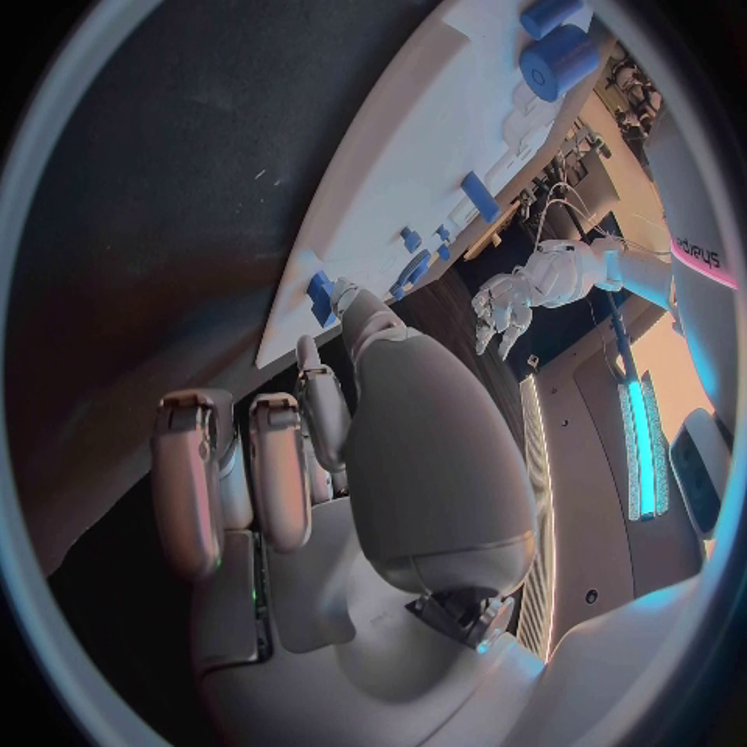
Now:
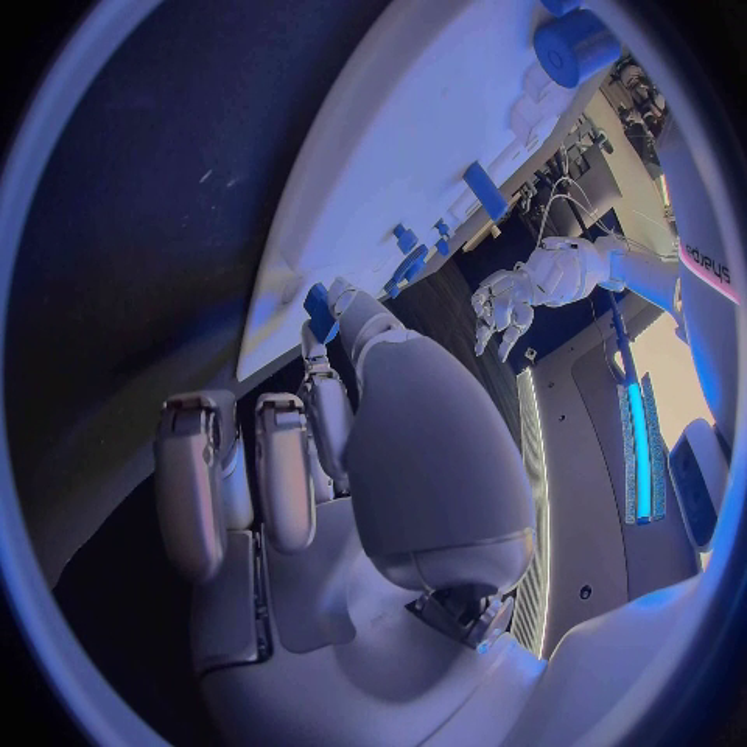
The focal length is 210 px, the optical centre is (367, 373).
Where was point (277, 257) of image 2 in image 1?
[305, 250]
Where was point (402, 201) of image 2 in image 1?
[408, 206]
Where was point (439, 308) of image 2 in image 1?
[441, 316]
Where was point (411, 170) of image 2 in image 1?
[416, 180]
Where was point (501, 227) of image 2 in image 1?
[502, 236]
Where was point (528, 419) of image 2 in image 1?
[531, 423]
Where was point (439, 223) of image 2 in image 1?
[440, 229]
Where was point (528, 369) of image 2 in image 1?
[531, 376]
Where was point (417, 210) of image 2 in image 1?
[420, 214]
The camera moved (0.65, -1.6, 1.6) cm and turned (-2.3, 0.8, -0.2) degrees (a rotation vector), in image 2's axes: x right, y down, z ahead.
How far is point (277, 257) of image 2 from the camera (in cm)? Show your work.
Same point in image 1: (305, 250)
Lens distortion: too large to triangulate
Estimated depth ≈ 9.0 cm
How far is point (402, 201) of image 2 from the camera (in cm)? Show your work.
Same point in image 1: (408, 206)
Lens distortion: too large to triangulate
Estimated depth ≈ 10.2 cm
